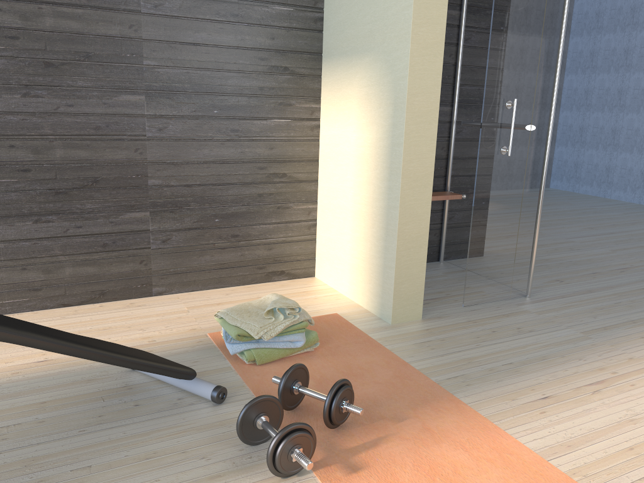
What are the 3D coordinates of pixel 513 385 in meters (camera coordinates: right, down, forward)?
(0.79, 0.60, 2.31)

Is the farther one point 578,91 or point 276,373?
point 578,91

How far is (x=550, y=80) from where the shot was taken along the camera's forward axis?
306cm

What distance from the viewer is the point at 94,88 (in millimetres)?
2807

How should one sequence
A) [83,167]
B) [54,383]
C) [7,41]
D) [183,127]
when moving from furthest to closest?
[183,127] > [83,167] > [7,41] > [54,383]

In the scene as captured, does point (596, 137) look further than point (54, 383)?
Yes

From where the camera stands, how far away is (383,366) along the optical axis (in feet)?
7.98

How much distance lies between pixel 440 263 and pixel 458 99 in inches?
45.8

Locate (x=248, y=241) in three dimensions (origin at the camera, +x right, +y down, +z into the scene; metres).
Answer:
(-0.45, 0.00, 3.38)

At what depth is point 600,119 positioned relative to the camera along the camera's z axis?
7503mm

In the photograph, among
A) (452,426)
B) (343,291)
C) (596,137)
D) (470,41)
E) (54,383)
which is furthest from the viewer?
(596,137)

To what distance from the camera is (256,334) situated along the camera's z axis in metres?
2.38

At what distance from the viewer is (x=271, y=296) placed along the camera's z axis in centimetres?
273

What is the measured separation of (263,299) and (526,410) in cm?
128

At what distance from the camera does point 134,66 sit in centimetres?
287

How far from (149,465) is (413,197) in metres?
1.71

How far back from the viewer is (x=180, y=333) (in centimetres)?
270

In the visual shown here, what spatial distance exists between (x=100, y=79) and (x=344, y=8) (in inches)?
52.9

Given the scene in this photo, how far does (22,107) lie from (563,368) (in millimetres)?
2794

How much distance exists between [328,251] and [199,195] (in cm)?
86

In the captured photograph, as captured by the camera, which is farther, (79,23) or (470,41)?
(470,41)

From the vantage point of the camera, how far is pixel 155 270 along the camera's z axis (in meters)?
3.16

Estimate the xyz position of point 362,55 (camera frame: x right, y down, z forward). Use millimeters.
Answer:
(214, -982, 2937)
